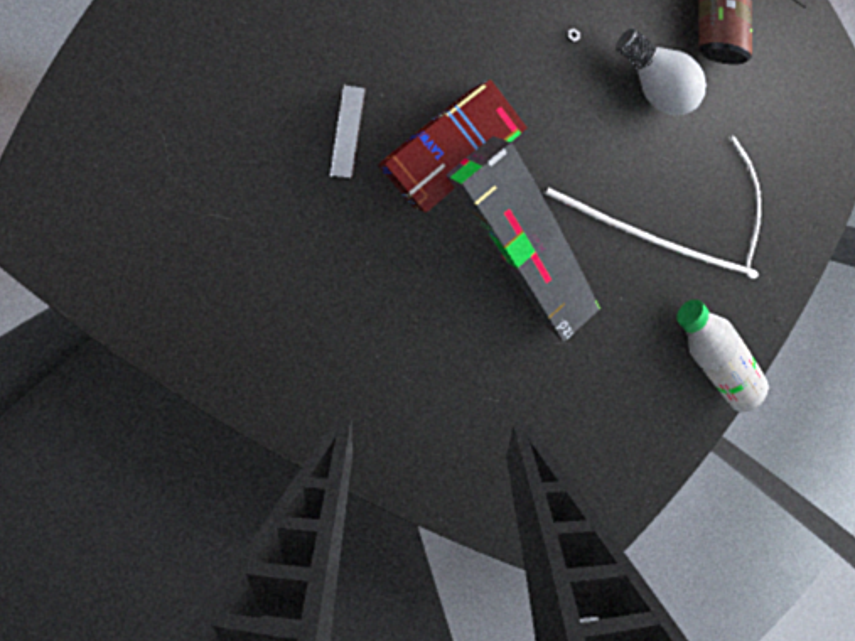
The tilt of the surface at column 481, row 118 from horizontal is 0°.
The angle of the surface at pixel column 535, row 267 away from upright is 73°.
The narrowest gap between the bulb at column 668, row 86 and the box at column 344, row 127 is 8.2 inches.
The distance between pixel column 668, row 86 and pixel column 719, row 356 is 9.9 inches.
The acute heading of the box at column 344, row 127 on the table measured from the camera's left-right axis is 80°.
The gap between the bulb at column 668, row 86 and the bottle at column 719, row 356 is 6.8 inches.
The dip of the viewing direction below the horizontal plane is 69°.
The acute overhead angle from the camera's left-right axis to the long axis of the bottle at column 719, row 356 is 40°.
